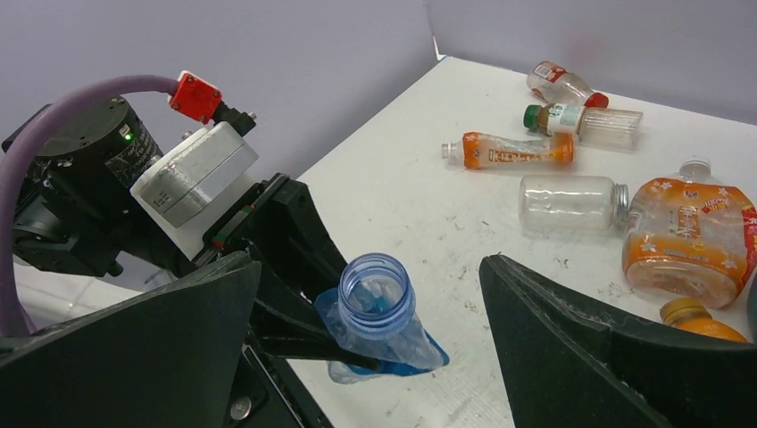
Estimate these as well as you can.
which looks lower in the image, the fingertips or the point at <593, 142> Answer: The fingertips.
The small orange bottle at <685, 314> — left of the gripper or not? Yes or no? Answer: No.
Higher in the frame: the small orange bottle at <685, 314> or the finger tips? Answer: The finger tips.
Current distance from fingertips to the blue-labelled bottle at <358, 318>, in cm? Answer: 6.8 cm.
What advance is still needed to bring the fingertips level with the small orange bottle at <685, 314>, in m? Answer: 0.089 m.
